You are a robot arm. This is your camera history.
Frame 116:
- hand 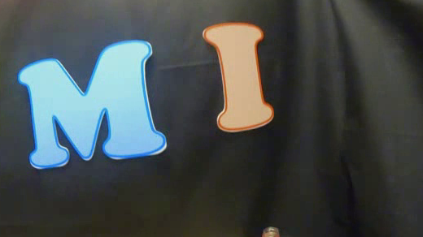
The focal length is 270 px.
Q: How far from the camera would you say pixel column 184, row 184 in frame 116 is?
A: 23.7 inches
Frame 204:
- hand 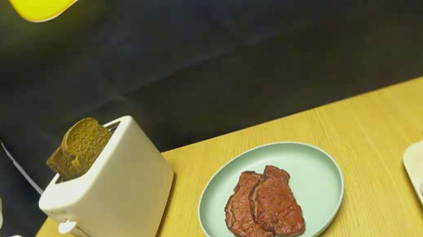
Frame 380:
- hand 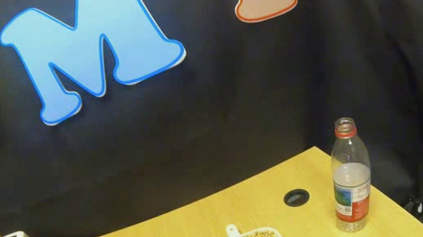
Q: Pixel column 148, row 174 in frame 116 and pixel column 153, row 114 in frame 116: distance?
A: 6.3 inches
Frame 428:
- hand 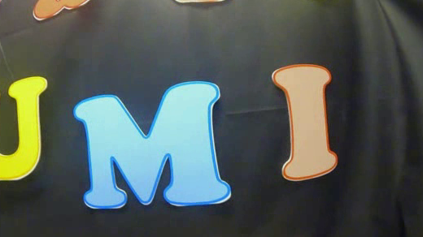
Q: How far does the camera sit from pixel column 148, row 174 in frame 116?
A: 22.9 inches
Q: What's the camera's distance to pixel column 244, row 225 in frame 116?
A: 25.3 inches
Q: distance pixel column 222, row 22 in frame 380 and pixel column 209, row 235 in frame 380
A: 18.8 inches
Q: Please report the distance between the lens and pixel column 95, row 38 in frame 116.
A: 22.2 inches
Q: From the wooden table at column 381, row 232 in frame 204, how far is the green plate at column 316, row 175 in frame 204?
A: 5.3 inches
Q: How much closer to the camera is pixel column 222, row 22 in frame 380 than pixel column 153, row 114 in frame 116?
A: 4.1 inches
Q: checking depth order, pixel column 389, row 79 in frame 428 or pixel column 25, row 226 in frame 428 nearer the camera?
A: Pixel column 25, row 226 in frame 428
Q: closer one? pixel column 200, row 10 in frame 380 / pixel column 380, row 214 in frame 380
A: Pixel column 380, row 214 in frame 380
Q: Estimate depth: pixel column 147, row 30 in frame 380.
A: 18.3 inches
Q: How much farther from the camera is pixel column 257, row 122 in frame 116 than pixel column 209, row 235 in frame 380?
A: 6.9 inches
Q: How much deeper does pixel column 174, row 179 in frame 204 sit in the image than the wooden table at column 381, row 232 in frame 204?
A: 10.3 inches
